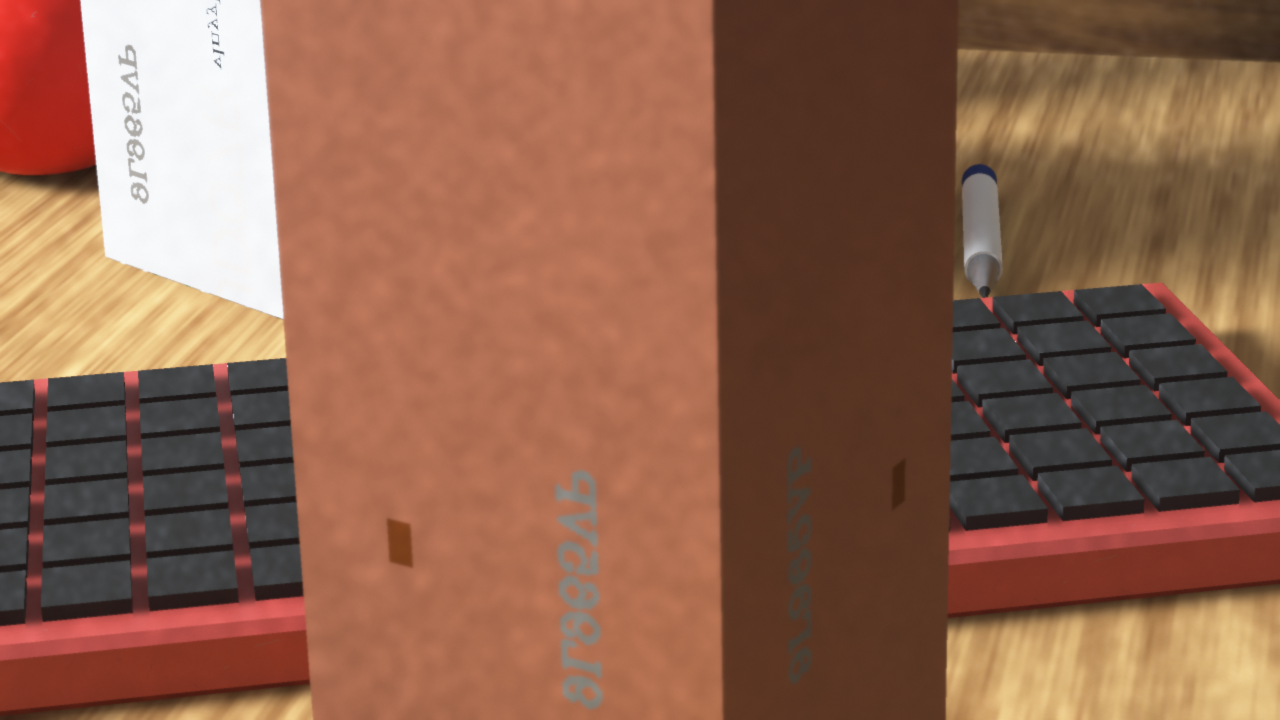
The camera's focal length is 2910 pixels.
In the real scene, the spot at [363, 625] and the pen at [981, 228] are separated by 343 millimeters, point to point.
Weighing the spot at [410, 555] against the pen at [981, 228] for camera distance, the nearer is the spot at [410, 555].
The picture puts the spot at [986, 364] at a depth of 617 millimeters.
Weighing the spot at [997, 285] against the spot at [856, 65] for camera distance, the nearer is the spot at [856, 65].
